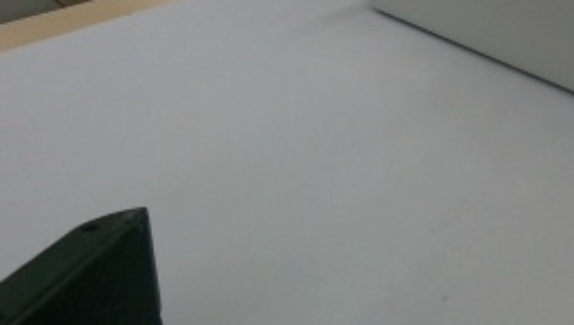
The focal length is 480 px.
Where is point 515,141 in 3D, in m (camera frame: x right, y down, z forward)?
(0.153, -0.015, 0.308)

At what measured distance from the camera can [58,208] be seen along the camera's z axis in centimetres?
26.5

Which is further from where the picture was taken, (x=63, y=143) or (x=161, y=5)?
(x=161, y=5)

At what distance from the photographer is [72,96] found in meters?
0.34

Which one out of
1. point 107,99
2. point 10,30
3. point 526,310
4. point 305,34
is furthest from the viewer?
point 10,30

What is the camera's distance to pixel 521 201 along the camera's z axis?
10.45 inches

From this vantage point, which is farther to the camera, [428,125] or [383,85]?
[383,85]

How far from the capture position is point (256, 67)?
1.235 ft

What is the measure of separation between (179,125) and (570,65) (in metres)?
0.28

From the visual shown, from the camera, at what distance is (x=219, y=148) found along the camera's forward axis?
30.3 cm

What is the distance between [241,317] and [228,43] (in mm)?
255

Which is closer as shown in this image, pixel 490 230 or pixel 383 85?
pixel 490 230

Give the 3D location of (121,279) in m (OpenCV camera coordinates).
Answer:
(-0.026, 0.018, 0.079)

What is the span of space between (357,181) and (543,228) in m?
0.11

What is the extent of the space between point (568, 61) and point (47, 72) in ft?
1.23

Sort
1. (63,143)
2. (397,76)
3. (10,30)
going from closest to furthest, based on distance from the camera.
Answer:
(63,143) → (397,76) → (10,30)

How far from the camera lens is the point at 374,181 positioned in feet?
0.92

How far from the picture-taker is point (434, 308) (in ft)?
0.70

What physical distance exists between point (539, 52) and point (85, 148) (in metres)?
0.32

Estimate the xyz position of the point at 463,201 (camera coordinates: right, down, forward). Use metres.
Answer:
(0.102, 0.022, 0.266)

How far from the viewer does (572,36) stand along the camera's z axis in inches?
12.71

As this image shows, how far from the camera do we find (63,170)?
28.8 centimetres

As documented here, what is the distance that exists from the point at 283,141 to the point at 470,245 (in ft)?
0.43
